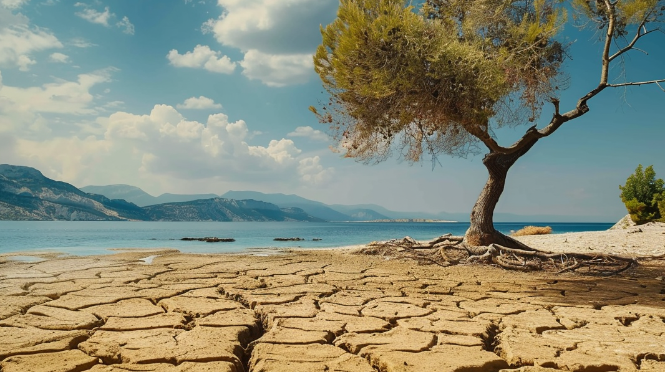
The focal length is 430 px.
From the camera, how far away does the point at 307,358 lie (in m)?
2.36

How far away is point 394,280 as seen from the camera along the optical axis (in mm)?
5211

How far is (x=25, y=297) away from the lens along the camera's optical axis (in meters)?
3.79

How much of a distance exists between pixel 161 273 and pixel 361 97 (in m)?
4.55

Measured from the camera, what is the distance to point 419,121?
790 cm

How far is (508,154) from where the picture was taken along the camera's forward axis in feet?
25.9

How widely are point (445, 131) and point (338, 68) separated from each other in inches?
98.2

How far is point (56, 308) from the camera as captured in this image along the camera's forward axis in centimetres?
338

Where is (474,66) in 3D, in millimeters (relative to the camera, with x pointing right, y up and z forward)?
(2279, 1919, 6855)

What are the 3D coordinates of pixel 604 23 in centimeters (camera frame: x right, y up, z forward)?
(493, 296, 776)

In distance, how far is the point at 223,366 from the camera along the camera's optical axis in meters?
2.23

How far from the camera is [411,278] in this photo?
5375mm

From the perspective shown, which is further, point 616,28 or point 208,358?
point 616,28

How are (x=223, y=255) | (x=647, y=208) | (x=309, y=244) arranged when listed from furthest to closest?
(x=647, y=208) → (x=309, y=244) → (x=223, y=255)

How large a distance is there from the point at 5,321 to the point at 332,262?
4531 millimetres

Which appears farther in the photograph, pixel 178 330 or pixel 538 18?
pixel 538 18

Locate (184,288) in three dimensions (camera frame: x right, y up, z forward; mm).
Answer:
(-1474, -1025, 4265)

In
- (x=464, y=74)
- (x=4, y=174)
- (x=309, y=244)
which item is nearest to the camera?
(x=464, y=74)

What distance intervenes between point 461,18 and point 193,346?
7532mm

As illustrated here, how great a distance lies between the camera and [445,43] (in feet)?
22.4

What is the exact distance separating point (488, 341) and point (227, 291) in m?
2.47

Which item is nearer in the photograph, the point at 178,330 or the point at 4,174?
the point at 178,330

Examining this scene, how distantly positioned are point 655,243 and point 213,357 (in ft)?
39.1
